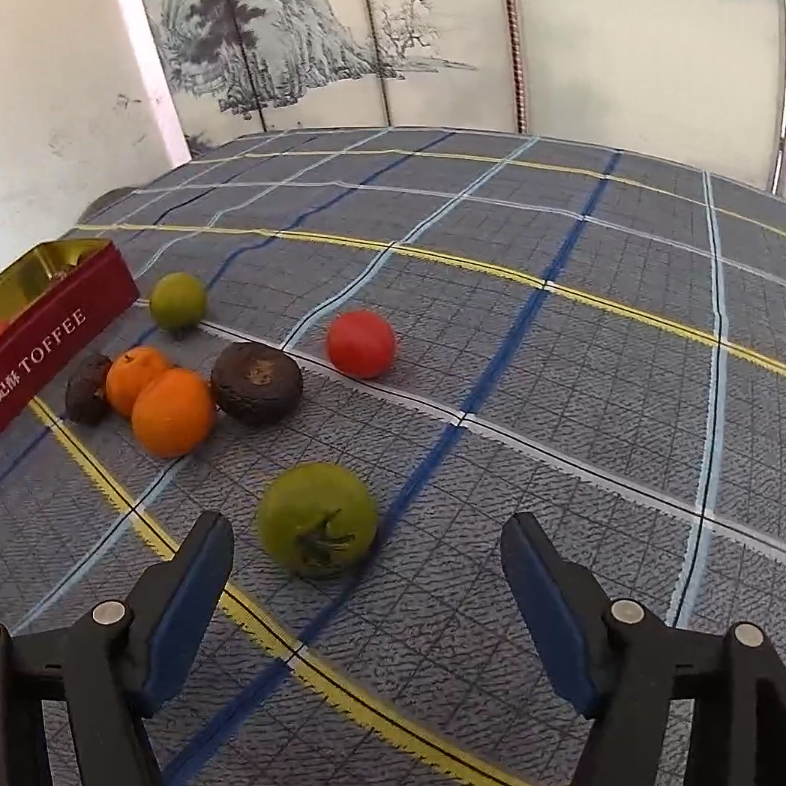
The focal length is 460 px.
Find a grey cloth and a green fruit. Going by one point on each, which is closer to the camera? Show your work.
Grey cloth: pixel (595, 377), depth ≈ 18.4 cm
Green fruit: pixel (317, 517), depth ≈ 12.8 cm
Depths: 12.8 < 18.4
Answer: green fruit
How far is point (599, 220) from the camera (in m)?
0.286
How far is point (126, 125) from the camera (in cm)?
141.6
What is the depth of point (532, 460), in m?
0.161
